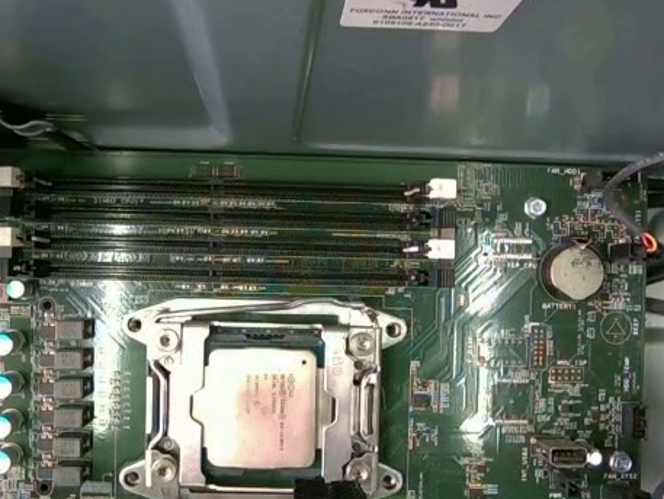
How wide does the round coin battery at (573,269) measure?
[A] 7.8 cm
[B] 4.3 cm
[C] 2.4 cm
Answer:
C
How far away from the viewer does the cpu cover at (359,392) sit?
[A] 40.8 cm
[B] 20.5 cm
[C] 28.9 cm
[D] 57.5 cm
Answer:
B
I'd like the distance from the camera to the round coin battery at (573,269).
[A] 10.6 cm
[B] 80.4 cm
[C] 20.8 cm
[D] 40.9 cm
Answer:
C
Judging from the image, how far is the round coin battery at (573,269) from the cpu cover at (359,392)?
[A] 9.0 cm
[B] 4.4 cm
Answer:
A
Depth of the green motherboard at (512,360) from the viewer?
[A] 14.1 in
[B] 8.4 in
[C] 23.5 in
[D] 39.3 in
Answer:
B
